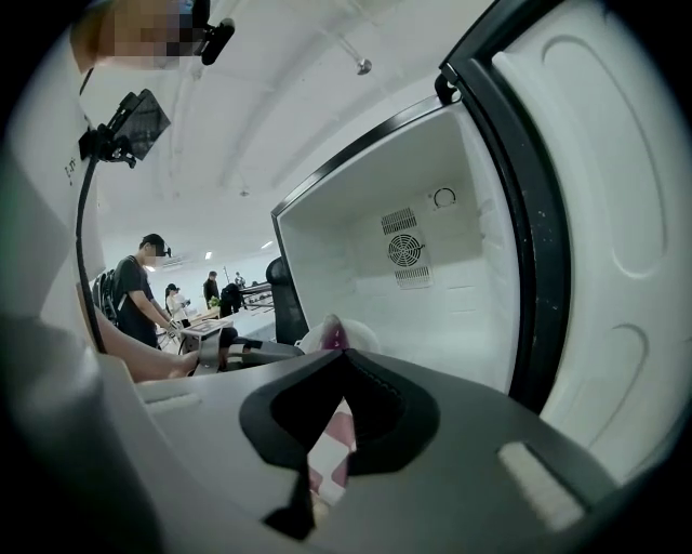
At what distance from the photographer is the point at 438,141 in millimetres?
170

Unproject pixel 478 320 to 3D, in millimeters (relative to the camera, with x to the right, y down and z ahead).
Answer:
(316, 110, 322)

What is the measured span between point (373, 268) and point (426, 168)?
298mm

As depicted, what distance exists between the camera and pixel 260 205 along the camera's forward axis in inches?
159.82

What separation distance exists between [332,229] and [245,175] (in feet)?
13.52

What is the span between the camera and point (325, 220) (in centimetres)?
41.3

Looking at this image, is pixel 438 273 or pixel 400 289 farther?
pixel 400 289

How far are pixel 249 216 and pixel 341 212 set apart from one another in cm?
467.7

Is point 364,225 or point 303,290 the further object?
point 364,225

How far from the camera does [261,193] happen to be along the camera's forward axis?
393.7cm

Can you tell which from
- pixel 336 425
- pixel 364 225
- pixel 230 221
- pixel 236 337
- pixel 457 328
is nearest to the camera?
pixel 236 337

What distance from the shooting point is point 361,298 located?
1.745ft

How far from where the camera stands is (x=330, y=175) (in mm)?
240

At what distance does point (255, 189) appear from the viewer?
373.5 centimetres

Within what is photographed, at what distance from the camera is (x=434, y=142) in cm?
17.3

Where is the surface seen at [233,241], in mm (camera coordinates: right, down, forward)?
(-3017, -881, 3816)

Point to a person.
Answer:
(138,293)

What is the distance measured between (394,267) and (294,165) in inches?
165.44
